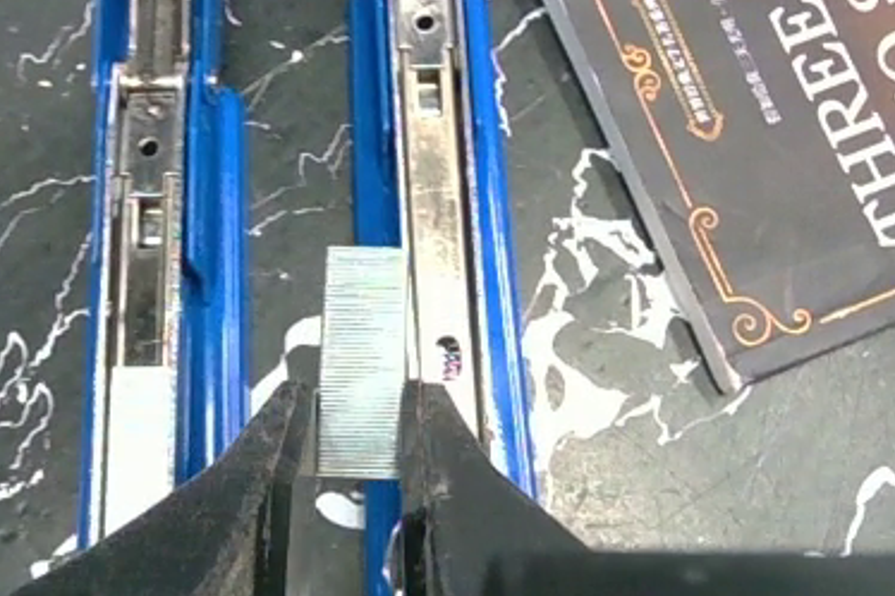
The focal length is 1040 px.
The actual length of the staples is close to 33 millimetres.
